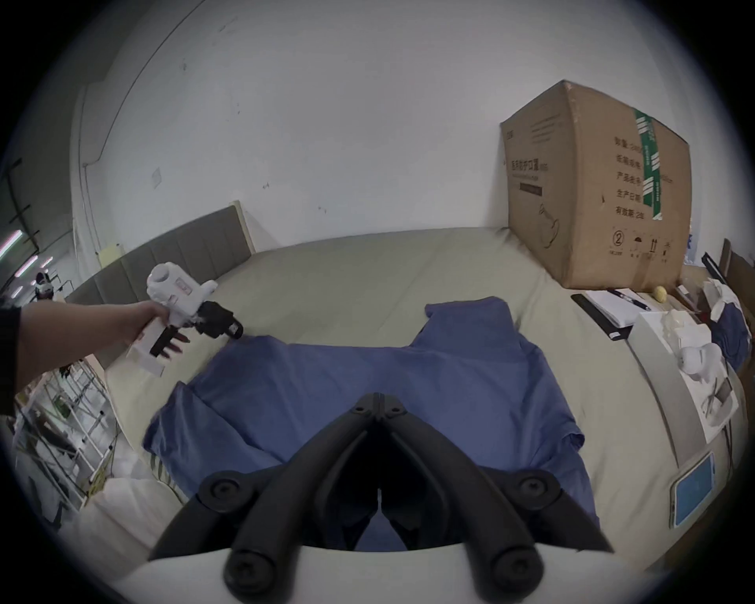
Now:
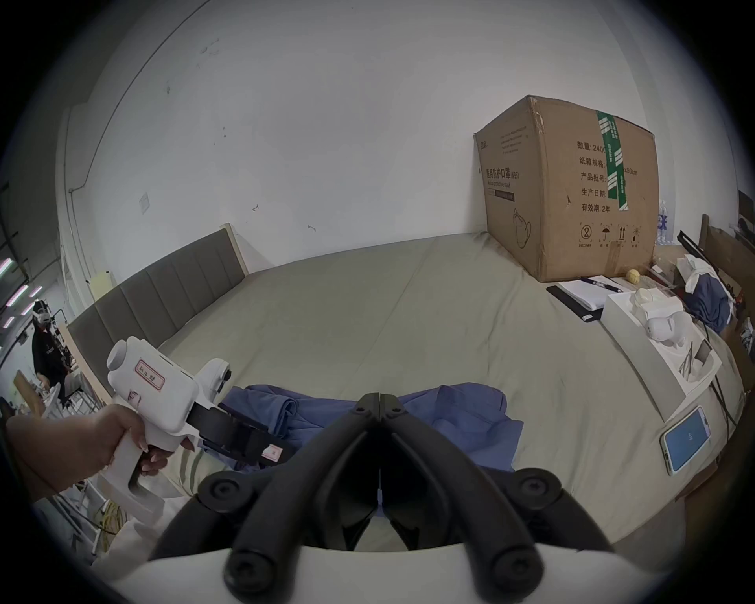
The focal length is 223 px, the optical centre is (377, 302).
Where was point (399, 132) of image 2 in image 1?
[421, 115]
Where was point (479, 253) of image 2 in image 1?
[499, 249]
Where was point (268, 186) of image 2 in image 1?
[280, 164]
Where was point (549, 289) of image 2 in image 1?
[573, 297]
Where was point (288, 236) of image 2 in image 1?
[298, 217]
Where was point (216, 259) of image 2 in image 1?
[222, 237]
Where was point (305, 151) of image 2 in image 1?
[320, 130]
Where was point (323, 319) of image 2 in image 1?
[321, 307]
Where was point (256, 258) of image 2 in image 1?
[264, 238]
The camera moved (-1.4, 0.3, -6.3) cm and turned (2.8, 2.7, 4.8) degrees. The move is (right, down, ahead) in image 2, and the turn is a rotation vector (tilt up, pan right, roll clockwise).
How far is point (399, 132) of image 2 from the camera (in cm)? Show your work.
Same point in image 1: (421, 115)
Lens distortion: too large to triangulate
Depth by eye ≈ 85.7 cm
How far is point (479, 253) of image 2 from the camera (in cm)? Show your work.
Same point in image 1: (499, 249)
Lens distortion: too large to triangulate
Depth by eye ≈ 77.0 cm
